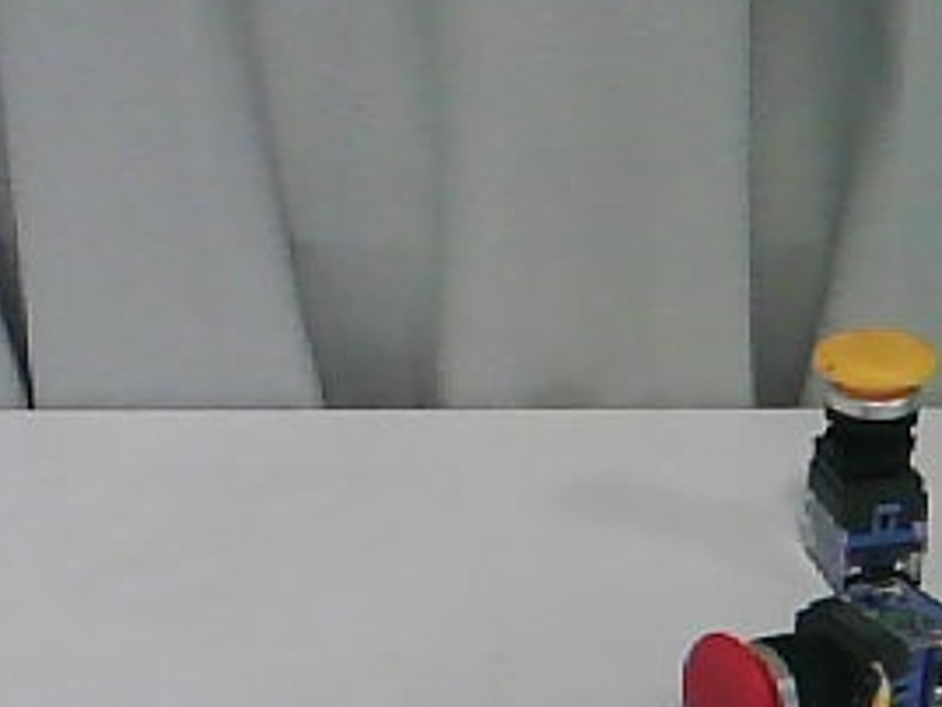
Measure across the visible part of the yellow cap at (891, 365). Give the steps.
Actual size ≈ 3.6 cm
Opposite edges: (817, 365), (936, 365)
Apparent size = 936 - 817 = 119 px
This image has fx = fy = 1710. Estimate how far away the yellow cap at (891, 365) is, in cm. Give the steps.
Distance = focal length · actual size / apparent size = 1710 · 3.6 / 119 = 51.7 cm
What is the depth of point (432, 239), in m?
0.654
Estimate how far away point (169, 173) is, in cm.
62.3
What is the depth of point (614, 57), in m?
0.605
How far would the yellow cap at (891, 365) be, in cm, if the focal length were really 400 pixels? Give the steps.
Distance = focal length · actual size / apparent size = 400 · 3.6 / 119 = 12.1 cm
